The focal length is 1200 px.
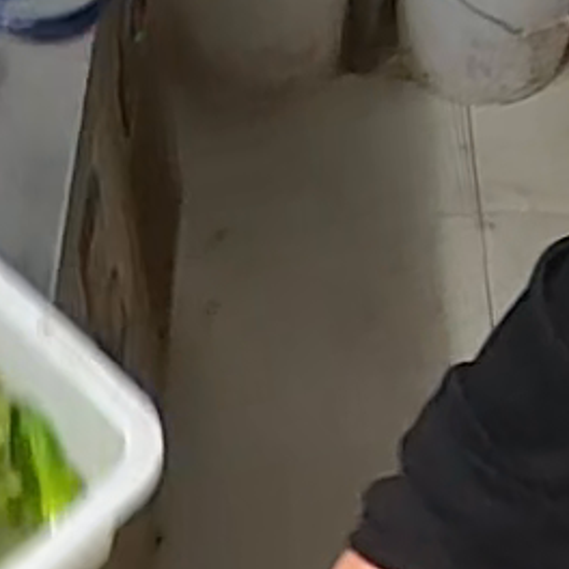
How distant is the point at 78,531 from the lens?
450 mm

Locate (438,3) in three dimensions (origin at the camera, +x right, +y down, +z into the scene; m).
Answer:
(0.202, -0.368, 1.561)

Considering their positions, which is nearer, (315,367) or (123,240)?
(123,240)

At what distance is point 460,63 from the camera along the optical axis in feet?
5.446

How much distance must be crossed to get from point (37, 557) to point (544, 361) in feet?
0.650

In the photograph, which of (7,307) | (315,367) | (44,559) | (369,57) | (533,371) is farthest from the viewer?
(369,57)

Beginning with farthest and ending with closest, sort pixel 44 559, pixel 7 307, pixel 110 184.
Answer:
pixel 110 184 → pixel 7 307 → pixel 44 559

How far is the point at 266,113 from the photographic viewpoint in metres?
1.705

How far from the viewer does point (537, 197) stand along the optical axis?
5.474 feet

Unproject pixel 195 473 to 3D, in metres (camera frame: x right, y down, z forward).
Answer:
(-0.113, 0.239, 1.529)

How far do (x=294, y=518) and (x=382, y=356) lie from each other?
249 mm

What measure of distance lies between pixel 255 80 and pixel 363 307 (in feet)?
1.104

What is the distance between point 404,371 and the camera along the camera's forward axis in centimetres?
162.7

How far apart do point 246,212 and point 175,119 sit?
15.0cm

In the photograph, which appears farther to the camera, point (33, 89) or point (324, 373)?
point (324, 373)

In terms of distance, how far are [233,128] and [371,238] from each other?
0.251m

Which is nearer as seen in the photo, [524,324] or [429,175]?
[524,324]

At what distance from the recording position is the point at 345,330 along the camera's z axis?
1615 mm

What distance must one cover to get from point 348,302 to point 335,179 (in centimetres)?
17.2

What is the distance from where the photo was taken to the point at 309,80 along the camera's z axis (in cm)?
169.6

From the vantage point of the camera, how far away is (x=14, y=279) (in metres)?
0.511

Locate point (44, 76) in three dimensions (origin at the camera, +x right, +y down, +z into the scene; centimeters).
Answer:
(-14.1, -12.3, 72.3)

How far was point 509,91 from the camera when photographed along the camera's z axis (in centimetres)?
171.9
